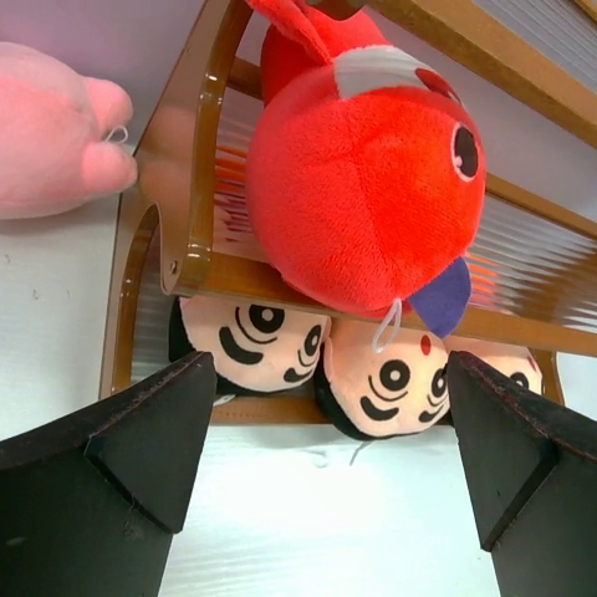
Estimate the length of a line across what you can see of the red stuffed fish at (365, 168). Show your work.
Physical size: about 9.7 cm
Edges: (246, 167), (484, 169)
Apparent size = sqrt((484 - 246)^2 + (169 - 167)^2) = 238 px
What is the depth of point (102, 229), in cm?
35.5
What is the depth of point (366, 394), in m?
0.328
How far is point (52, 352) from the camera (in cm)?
31.1
